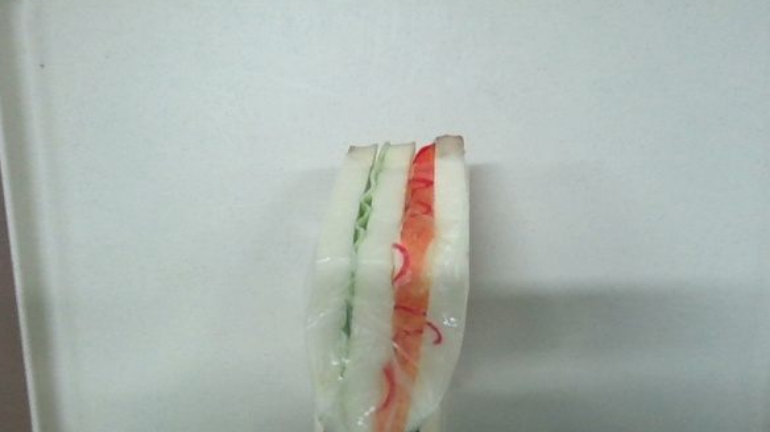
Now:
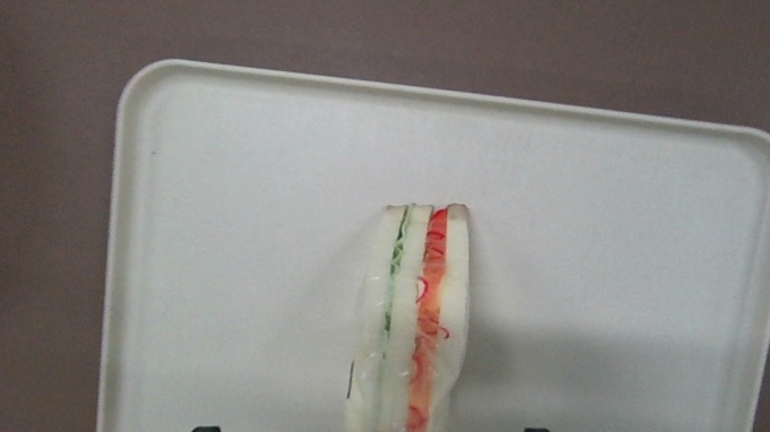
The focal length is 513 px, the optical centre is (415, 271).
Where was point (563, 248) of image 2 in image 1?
[568, 116]
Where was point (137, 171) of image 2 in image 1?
[25, 91]
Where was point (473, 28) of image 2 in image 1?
out of view
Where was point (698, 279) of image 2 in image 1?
[742, 135]
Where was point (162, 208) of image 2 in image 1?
[65, 134]
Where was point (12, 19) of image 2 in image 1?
out of view
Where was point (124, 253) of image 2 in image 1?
[28, 196]
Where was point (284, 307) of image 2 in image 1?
[233, 238]
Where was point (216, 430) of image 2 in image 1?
on the gripper
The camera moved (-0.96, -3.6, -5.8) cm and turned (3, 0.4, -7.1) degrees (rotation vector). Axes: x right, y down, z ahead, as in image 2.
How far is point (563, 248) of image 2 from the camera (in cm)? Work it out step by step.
In image 1: (568, 116)
Lens distortion: small
Corrected for the turn = (568, 116) rotated by (-3, -0.4, 7.1) degrees = (578, 165)
Disparity in y = 165 − 248 = -83 px
Pixels from centre = 165 − 271 = -106 px
Depth = (focal length × move down − pixels from centre × move ahead) ÷ disparity = (513 × (-3.6) − (-106) × (-5.8)) ÷ (-83) = (-1846.8 − 614.8) ÷ (-83) = -2461.6 ÷ (-83) = 29.7 cm
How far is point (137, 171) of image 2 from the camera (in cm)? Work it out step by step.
In image 1: (25, 91)
Lens distortion: small
Corrected for the turn = (25, 91) rotated by (-3, -0.4, 7.1) degrees = (50, 74)
Disparity in y = 74 − 171 = -97 px
Pixels from centre = 74 − 271 = -197 px
Depth = (focal length × move down − pixels from centre × move ahead) ÷ disparity = (513 × (-3.6) − (-197) × (-5.8)) ÷ (-97) = (-1846.8 − 1142.6) ÷ (-97) = -2989.4 ÷ (-97) = 30.8 cm
